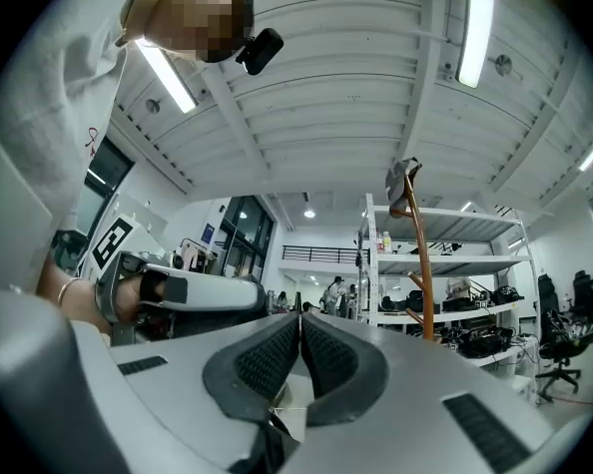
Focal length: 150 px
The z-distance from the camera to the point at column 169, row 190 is 236 centimetres.
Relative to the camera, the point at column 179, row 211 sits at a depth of 261 centimetres.
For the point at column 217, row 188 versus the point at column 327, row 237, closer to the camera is the point at column 217, row 188.
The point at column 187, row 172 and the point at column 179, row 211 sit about 80 centimetres from each other.
